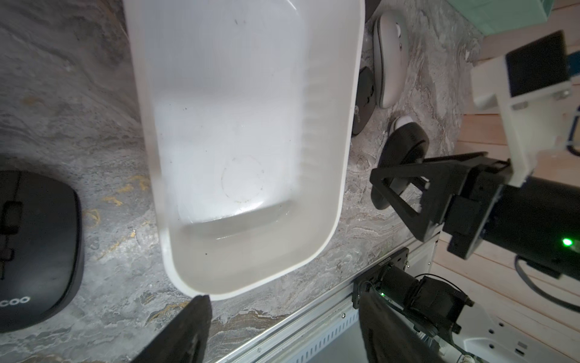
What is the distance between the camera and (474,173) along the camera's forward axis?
0.153 m

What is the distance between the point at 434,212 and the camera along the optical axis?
16.7cm

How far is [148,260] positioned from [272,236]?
11.6 cm

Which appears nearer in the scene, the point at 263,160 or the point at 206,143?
the point at 206,143

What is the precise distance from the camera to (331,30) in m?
0.181

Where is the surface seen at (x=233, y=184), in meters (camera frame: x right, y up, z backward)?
(-0.051, 0.001, -0.203)

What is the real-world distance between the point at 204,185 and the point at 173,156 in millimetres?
35

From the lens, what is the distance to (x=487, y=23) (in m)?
0.391

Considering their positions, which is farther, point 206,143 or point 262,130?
point 262,130

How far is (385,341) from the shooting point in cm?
7.5

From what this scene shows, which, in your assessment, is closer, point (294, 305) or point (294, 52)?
point (294, 52)

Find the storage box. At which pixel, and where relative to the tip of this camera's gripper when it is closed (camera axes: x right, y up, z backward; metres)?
[320,125], offset (0.037, 0.109, -0.116)

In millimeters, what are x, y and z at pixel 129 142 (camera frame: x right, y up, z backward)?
(-116, 31, -152)

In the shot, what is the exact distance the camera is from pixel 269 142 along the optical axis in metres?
0.213

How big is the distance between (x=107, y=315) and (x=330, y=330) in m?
0.360

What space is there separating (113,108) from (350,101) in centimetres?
18.2

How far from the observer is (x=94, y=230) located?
154 millimetres

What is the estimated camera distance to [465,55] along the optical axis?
417 millimetres
